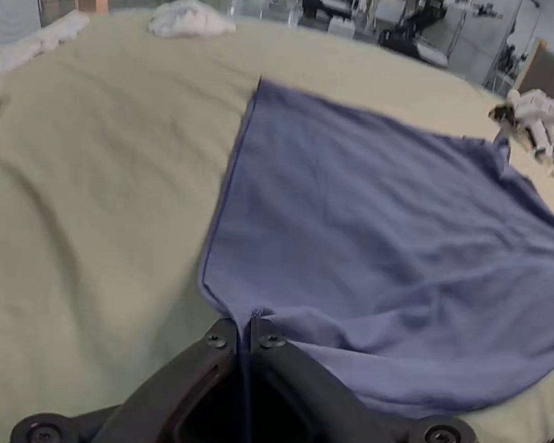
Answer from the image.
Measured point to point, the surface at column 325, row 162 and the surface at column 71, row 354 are 31.9 cm apart.
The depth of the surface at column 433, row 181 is 35.0 cm.
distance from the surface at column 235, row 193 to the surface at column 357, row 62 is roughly 62.6 cm
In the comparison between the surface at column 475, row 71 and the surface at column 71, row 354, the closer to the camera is the surface at column 71, row 354.
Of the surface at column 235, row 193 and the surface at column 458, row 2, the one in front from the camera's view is the surface at column 235, row 193.
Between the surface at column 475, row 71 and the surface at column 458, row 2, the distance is 85.3 cm.
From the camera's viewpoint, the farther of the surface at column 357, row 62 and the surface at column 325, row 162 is the surface at column 357, row 62.
